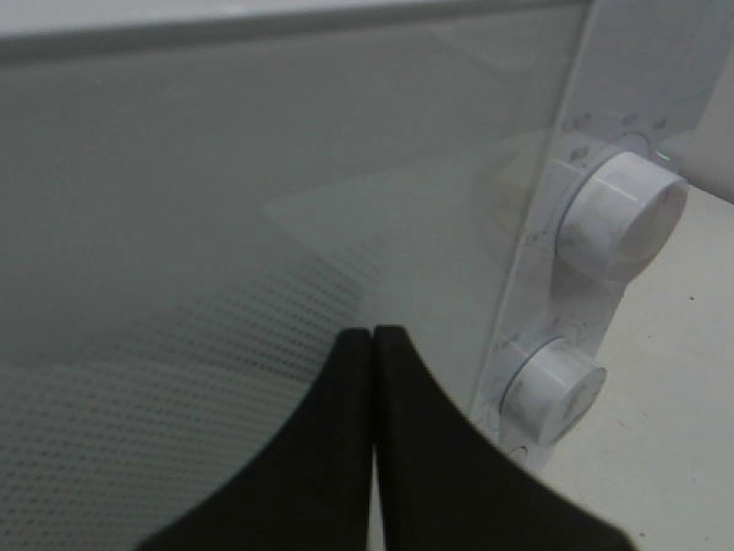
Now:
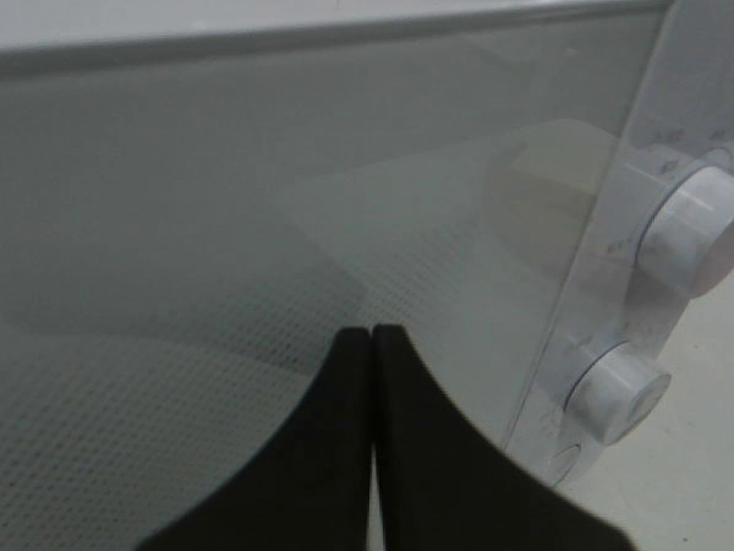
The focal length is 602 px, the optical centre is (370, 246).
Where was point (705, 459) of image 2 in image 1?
[660, 450]
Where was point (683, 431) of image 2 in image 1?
[637, 423]
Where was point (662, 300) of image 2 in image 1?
[593, 292]
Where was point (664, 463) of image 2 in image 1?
[619, 457]
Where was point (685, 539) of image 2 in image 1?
[642, 534]
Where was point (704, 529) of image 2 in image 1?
[660, 523]
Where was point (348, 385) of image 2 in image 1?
on the gripper
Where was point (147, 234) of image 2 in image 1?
out of view
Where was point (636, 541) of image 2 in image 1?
on the gripper
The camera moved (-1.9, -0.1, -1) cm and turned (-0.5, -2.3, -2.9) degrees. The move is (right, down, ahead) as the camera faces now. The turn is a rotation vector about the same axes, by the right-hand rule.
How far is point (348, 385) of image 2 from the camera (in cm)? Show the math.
In image 1: it moves with the camera, so can't triangulate
Depth ≈ 9.3 cm
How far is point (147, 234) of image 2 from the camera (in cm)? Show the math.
In image 1: out of view, so can't triangulate
Depth ≈ 8.7 cm
